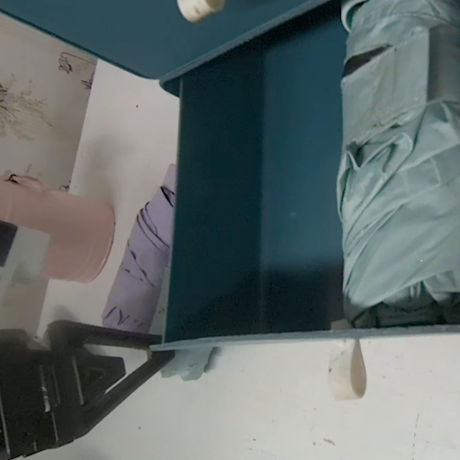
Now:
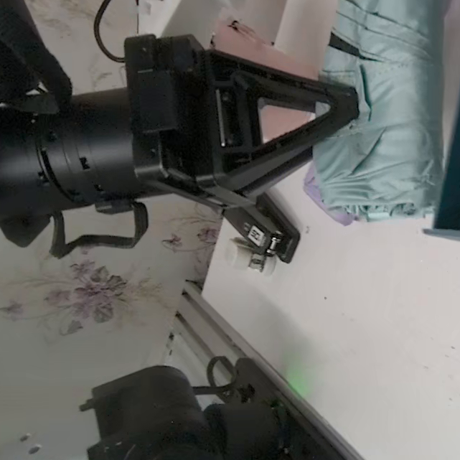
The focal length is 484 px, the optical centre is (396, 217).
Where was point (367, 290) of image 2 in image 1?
[178, 408]
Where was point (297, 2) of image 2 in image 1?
[89, 142]
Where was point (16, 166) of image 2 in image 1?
moved
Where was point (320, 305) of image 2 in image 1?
[136, 435]
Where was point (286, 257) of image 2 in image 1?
hidden
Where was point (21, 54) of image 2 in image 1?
moved
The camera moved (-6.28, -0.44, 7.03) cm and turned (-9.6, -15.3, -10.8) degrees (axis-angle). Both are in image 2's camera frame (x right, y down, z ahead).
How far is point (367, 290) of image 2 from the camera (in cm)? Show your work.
Same point in image 1: (178, 408)
Lens distortion: small, but non-square pixels can throw off triangulation
Estimated depth ≈ 39.4 cm
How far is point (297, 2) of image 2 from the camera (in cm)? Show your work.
Same point in image 1: (89, 142)
Lens distortion: small, but non-square pixels can throw off triangulation
Estimated depth ≈ 59.2 cm
